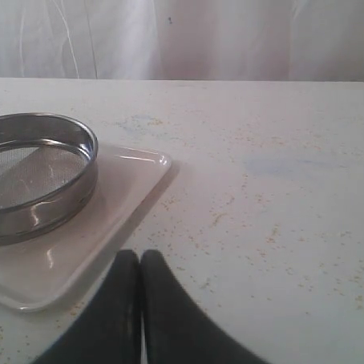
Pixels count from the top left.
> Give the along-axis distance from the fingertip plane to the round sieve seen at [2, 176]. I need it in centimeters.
36.7cm
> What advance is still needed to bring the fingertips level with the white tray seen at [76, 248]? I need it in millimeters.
229mm
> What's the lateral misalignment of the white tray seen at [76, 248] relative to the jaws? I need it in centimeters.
left by 5.2cm
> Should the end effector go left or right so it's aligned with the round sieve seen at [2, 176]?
left
